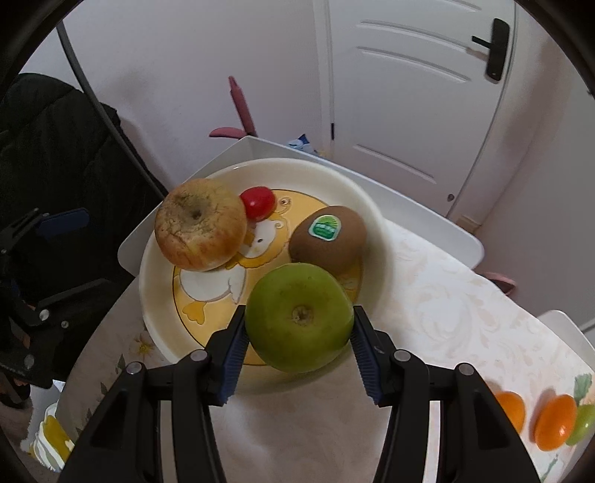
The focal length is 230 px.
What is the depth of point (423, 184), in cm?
100.3
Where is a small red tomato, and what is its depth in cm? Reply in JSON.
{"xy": [259, 203], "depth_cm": 18.7}
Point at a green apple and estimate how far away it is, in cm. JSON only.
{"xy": [299, 316], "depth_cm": 9.3}
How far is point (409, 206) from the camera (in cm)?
16.5
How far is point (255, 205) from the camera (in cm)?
18.6
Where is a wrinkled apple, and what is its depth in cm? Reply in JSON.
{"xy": [201, 229], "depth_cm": 13.9}
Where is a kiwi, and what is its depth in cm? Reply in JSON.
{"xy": [327, 238], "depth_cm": 14.6}
